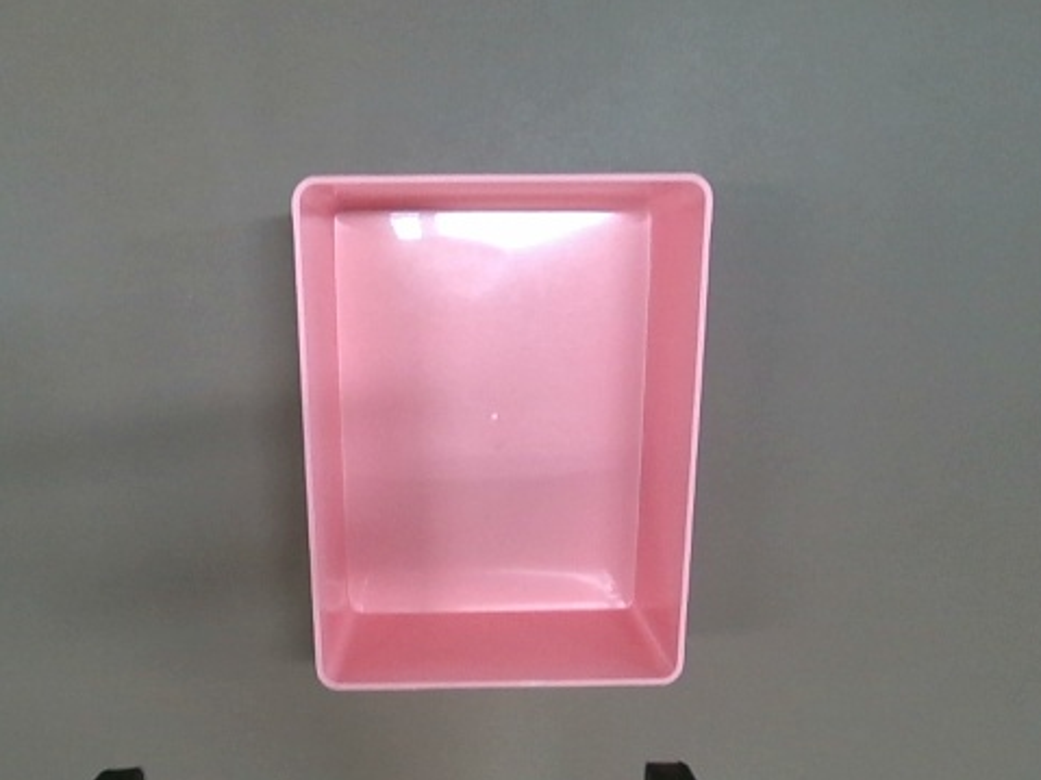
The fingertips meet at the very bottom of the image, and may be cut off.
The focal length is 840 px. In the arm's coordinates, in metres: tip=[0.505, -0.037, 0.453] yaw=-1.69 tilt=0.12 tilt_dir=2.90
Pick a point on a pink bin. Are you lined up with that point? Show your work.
Pink bin: pixel (503, 644)
Spot straight below the gripper: (440, 407)
Offset right in the picture ~ 0.043 m
Offset up in the picture ~ -0.165 m
Picture right, in the arm's axes = (cos(yaw), sin(yaw)) = (cos(-1.69), sin(-1.69)) = (-0.119, -0.993)
Picture up, in the arm's axes = (-sin(yaw), cos(yaw)) = (0.993, -0.119)
Move = offset right * picture right + offset up * picture up = 0.043 * (-0.119, -0.993) + (-0.165) * (0.993, -0.119) = (-0.169, -0.023) m
New position = tip + move = (0.505, -0.037) + (-0.169, -0.023) = (0.336, -0.060) m
Length of the move = sqrt((-0.169)**2 + (-0.023)**2) = 0.171 m
Lined up (within 0.02 m)? 0.171 >= 0.02, so no
